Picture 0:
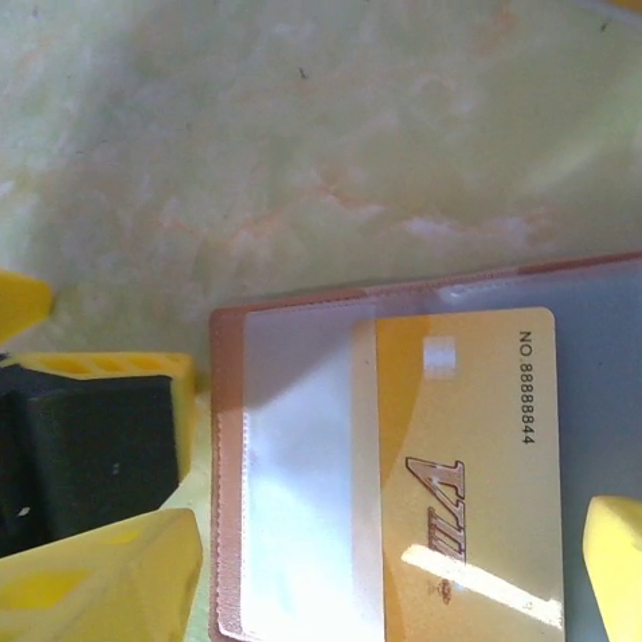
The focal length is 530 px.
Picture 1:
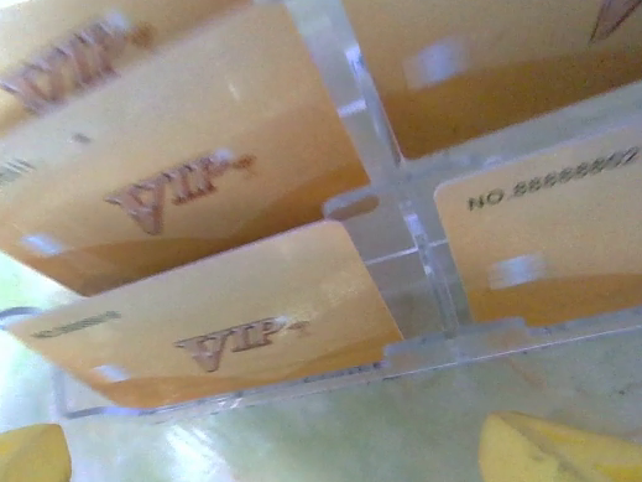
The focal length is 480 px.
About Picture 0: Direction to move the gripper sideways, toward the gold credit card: right.
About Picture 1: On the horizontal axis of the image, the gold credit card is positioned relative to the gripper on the left.
